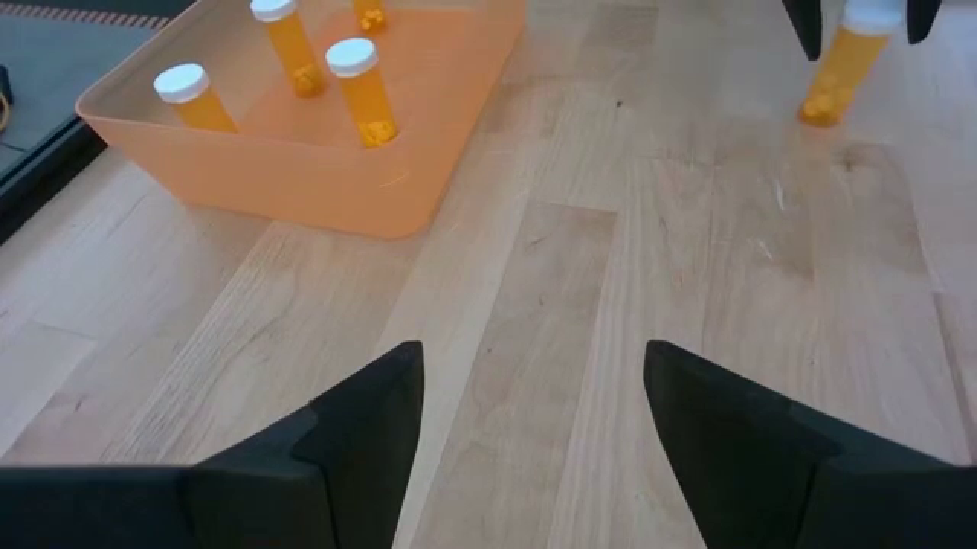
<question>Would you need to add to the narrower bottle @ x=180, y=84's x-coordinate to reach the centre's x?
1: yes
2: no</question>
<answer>1</answer>
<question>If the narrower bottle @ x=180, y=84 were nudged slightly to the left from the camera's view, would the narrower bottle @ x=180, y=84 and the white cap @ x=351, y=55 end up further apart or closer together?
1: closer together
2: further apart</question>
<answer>2</answer>
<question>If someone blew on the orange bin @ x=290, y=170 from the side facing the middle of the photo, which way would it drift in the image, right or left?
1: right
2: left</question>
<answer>2</answer>
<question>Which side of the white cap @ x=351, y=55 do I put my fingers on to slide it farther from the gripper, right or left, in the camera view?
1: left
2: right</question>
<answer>2</answer>
